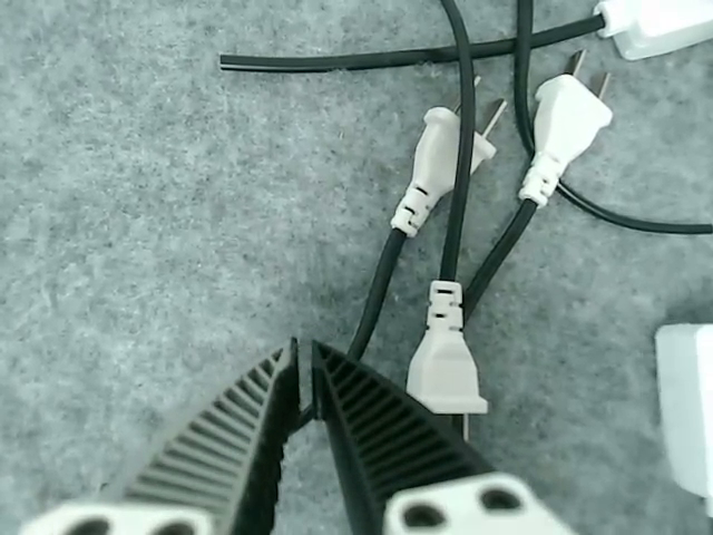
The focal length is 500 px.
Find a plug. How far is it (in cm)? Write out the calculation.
Position in the image: (573, 114)
Edges: (536, 112), (584, 151)
Apparent span = sqrt((584 - 536)^2 + (151 - 112)^2) = 62 px
Physical span: about 1.6 cm
Distance from the camera = focal length * physical span / apparent span = 500 * 1.6 / 62 = 12.9 cm
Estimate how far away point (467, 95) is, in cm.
13.4
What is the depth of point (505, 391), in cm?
13.9
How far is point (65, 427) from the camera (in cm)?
12.8
